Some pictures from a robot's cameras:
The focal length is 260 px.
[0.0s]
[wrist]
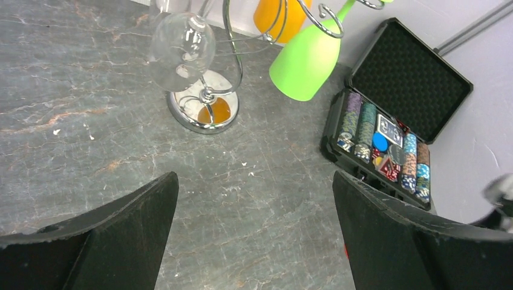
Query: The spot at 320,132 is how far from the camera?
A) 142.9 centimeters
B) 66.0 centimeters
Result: B
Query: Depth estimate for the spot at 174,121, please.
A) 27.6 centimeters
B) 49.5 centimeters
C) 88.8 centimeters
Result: B
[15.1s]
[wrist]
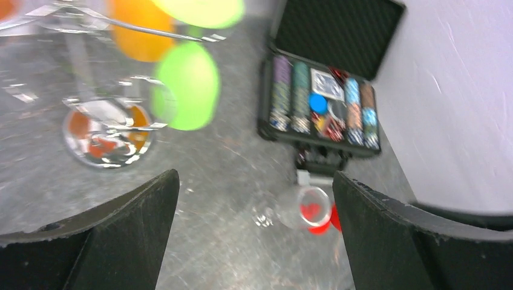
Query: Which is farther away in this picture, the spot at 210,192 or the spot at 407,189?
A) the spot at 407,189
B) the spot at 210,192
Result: A
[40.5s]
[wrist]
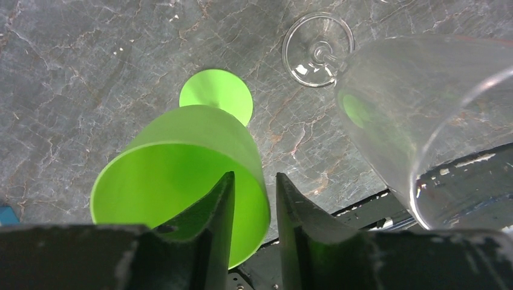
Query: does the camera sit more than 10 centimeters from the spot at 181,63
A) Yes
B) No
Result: A
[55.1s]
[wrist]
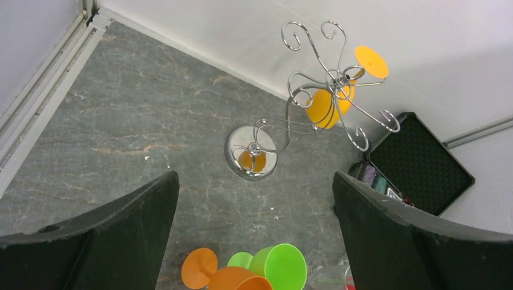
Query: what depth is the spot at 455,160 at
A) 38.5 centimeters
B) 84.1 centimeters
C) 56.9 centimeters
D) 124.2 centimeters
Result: B
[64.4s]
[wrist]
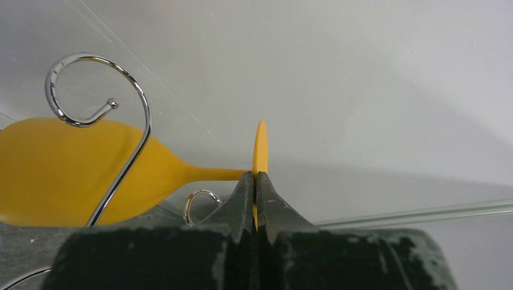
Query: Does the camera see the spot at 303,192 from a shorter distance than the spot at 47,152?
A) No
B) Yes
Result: A
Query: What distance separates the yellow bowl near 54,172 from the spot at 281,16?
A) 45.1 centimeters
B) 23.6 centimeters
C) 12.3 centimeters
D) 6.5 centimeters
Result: B
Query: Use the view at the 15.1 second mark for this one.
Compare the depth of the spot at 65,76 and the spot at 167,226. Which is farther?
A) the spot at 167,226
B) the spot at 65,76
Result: B
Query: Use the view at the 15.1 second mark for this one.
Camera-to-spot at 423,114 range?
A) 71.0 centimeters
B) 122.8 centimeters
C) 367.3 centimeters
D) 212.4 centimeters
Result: A
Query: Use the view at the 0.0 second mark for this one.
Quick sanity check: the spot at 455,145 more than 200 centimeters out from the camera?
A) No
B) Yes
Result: A
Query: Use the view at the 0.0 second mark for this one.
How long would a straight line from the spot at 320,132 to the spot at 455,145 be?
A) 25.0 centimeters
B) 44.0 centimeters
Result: B
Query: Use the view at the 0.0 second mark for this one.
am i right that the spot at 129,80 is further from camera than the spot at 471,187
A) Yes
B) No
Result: B
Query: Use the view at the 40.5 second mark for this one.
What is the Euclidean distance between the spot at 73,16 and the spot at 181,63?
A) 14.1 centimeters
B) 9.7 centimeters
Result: B
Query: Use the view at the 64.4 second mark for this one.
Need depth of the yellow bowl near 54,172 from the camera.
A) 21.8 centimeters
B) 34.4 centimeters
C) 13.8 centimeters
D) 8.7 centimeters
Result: C
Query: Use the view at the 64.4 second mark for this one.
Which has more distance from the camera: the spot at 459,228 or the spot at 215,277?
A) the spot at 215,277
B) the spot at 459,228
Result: B
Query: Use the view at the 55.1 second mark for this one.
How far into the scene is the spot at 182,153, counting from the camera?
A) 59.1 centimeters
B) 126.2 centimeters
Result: A
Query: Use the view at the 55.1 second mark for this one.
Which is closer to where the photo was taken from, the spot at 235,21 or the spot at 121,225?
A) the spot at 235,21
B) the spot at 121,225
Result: B
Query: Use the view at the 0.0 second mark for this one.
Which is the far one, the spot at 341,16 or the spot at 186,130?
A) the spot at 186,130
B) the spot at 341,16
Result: A
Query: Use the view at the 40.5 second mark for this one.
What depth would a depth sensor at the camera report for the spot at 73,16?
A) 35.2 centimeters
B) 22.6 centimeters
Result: B
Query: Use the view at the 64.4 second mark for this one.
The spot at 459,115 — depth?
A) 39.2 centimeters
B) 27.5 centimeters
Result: A
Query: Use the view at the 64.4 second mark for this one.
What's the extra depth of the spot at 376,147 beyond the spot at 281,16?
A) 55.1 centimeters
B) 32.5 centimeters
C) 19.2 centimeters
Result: C
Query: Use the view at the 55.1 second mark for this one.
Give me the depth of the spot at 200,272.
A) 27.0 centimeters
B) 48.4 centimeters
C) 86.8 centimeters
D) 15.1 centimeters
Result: B
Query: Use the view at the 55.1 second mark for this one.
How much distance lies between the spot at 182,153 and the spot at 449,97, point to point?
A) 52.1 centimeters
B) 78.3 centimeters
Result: B
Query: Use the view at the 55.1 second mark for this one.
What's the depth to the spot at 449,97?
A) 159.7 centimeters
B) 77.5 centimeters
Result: B
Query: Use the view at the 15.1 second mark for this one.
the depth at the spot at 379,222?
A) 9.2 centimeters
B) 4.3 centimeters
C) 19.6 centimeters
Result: A
